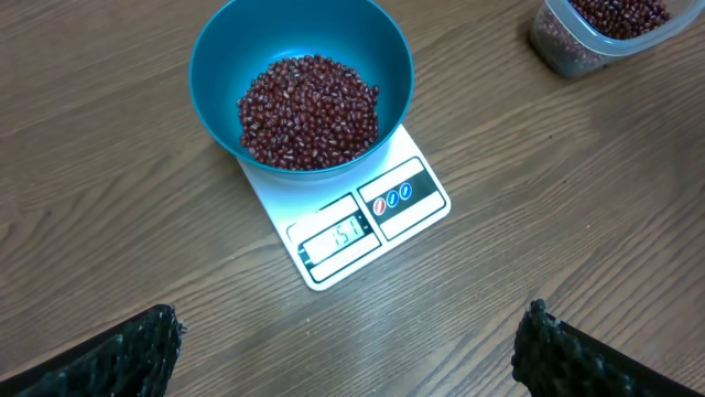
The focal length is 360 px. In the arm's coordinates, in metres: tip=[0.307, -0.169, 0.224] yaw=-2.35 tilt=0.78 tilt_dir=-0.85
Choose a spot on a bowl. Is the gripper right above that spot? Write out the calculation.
Bowl: at (220, 66)
Spot straight below the gripper: (335, 320)
Gap right in the image ≈ -0.100 m
Gap up in the image ≈ 0.199 m
Image right, in the arm's axes = (cos(yaw), sin(yaw)) = (cos(-2.35), sin(-2.35)) = (-0.703, -0.711)
Image up, in the arm's axes = (-sin(yaw), cos(yaw)) = (0.711, -0.703)
Move = gap right · image right + gap up · image up = -0.100 · (-0.703, -0.711) + 0.199 · (0.711, -0.703) = (0.212, -0.069) m
New position = tip + move = (0.307, -0.169) + (0.212, -0.069) = (0.519, -0.238) m
Distance to move = √(0.212² + (-0.069)²) = 0.223 m
Lined up (within 0.02 m)? 0.223 ≥ 0.02, so no
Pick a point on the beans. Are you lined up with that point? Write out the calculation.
Beans: at (308, 110)
Spot straight below the gripper: (335, 320)
Gap right in the image ≈ -0.027 m
Gap up in the image ≈ 0.171 m
Image right, in the arm's axes = (cos(yaw), sin(yaw)) = (cos(-2.35), sin(-2.35)) = (-0.703, -0.711)
Image up, in the arm's axes = (-sin(yaw), cos(yaw)) = (0.711, -0.703)
Move = gap right · image right + gap up · image up = -0.027 · (-0.703, -0.711) + 0.171 · (0.711, -0.703) = (0.141, -0.101) m
New position = tip + move = (0.307, -0.169) + (0.141, -0.101) = (0.448, -0.270) m
Distance to move = √(0.141² + (-0.101)²) = 0.173 m
Lined up (within 0.02 m)? 0.173 ≥ 0.02, so no
